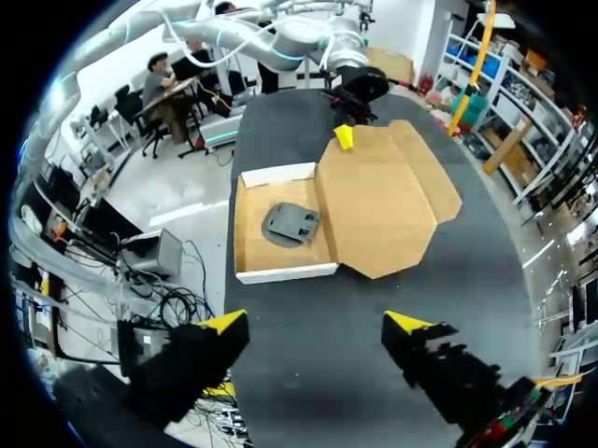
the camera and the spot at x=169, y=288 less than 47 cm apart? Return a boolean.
false
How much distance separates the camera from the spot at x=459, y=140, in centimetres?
It's roughly 170.3 cm from the lens.
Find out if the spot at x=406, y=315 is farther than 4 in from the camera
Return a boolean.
true
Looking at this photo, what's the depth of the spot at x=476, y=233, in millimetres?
It's 336 mm away.
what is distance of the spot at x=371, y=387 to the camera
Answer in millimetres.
Estimated at 222 mm.
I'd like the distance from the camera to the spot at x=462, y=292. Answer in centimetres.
Somewhere near 28.1 cm.
